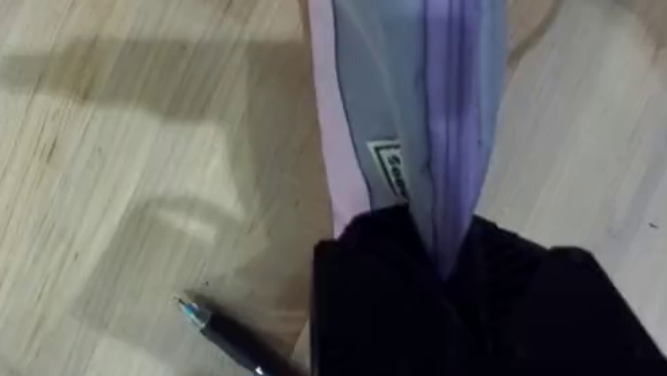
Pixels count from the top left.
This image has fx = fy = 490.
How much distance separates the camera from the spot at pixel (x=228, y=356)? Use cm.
Approx. 24.3cm
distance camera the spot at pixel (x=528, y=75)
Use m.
Approx. 0.273m
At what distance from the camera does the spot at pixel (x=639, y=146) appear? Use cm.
Approx. 29.5cm
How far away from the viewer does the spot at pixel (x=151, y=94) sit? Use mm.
Approx. 225mm
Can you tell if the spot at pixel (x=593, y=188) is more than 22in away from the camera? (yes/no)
No
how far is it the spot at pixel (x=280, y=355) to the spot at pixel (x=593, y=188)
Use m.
Approx. 0.199m
